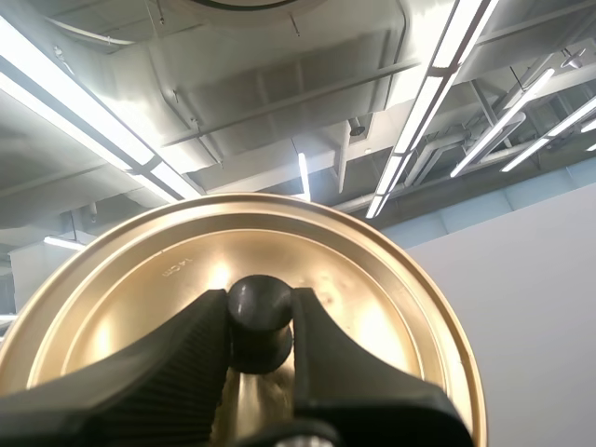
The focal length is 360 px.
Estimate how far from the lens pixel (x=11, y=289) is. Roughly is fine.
Roughly 3.4 m
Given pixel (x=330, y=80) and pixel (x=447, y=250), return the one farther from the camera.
Pixel (x=330, y=80)
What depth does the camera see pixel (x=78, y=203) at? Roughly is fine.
Roughly 2.3 m
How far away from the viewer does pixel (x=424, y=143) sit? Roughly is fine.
Roughly 3.6 m
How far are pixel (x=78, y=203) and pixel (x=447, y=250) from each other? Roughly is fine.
Roughly 2.4 m
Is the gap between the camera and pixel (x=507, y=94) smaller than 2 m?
Nope
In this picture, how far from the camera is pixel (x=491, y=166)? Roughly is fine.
Roughly 4.6 m
